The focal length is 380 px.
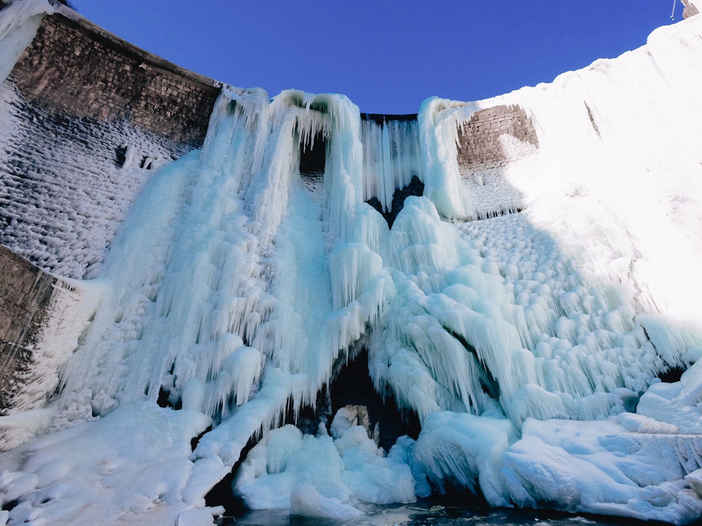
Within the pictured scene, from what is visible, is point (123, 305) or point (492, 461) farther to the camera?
point (123, 305)

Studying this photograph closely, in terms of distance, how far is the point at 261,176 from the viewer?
703 centimetres

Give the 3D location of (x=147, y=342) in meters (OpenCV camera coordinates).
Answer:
(-2.62, 1.03, 5.03)

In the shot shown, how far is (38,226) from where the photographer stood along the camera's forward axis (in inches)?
208

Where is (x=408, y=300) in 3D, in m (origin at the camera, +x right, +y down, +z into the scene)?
(0.90, 0.57, 5.80)

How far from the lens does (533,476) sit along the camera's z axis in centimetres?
331

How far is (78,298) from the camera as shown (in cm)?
468

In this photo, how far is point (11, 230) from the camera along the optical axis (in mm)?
5047

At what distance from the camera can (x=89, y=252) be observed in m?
5.51

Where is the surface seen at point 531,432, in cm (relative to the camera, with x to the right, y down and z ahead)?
(192, 178, 393)

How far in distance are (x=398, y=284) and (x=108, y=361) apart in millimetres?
4079

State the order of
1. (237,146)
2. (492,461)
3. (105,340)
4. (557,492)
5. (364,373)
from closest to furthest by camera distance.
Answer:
(557,492)
(492,461)
(105,340)
(364,373)
(237,146)

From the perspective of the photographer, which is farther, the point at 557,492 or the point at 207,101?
the point at 207,101

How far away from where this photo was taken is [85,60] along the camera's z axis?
672 centimetres

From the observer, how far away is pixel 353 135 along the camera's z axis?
7885 mm

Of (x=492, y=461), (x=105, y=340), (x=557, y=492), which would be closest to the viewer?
(x=557, y=492)

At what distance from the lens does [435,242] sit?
21.5ft

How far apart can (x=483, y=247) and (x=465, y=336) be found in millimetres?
2274

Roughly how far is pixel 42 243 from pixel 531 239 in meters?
7.41

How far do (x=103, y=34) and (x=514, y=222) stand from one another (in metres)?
8.06

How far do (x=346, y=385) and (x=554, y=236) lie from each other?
424cm

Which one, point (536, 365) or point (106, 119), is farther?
point (106, 119)

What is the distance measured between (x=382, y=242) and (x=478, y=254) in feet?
5.68
